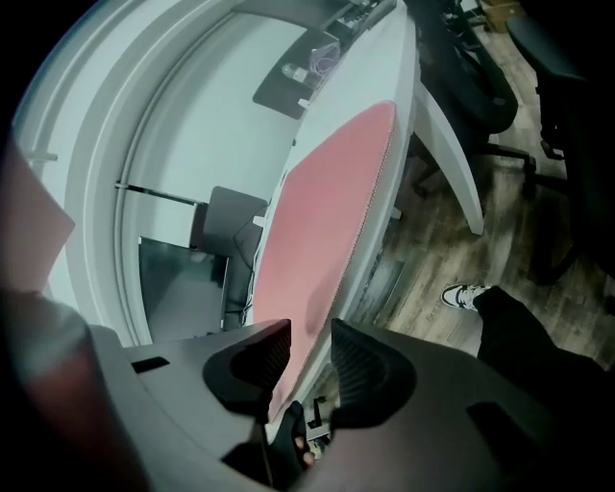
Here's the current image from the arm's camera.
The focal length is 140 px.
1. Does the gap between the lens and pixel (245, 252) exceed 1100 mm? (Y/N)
N
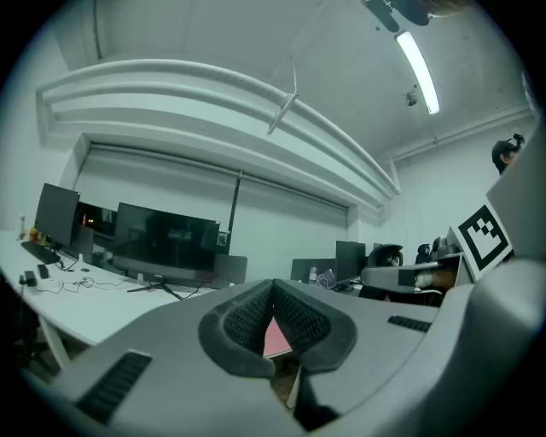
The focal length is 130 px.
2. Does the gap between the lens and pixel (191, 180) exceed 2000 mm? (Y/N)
N
